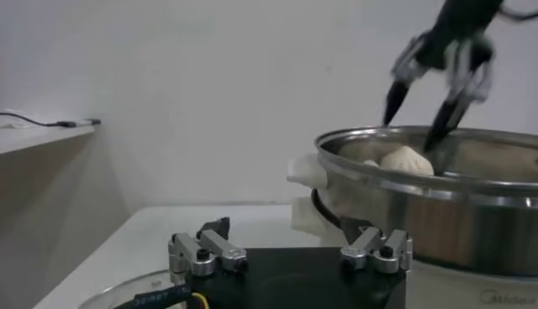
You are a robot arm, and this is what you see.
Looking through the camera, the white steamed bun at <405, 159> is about 0.386 meters away.
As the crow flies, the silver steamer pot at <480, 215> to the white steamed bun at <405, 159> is 0.194 meters.
